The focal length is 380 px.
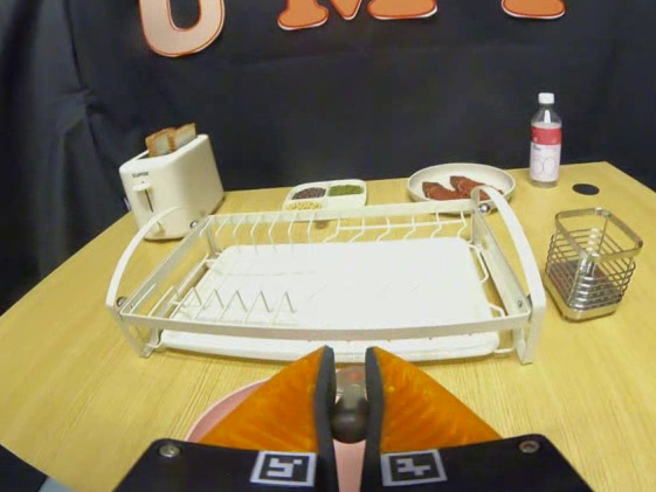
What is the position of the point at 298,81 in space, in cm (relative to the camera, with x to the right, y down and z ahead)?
(-6.6, -39.9, 74.3)

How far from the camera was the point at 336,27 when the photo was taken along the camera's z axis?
0.664 m

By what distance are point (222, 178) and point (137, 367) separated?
0.663 metres

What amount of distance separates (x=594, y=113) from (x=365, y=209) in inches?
24.80

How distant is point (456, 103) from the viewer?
0.710 metres

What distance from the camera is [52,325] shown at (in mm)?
410

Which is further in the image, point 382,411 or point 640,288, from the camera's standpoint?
point 640,288

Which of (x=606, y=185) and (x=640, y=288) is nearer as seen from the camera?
(x=640, y=288)

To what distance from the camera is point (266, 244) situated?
0.546 meters

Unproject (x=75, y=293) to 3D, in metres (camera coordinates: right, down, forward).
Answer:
(-0.377, 0.097, 0.482)

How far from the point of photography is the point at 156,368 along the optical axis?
1.132ft

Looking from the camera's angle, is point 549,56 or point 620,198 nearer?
point 620,198

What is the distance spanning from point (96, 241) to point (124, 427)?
0.483m

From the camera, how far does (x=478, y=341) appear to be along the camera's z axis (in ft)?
1.022

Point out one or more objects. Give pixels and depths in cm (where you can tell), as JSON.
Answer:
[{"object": "white dish rack", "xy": [337, 331], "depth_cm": 29.2}, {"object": "dark spoon", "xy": [350, 417], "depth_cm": 10.8}, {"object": "small two-part dish", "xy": [326, 195], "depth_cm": 69.8}, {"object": "white toaster", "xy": [168, 187], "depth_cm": 57.1}, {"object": "pink plate", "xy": [219, 420]}, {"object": "wire basket", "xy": [593, 263]}]

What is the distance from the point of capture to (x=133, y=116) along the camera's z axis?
2.783 feet

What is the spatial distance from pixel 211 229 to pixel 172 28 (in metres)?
0.610

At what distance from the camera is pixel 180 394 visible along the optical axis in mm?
313
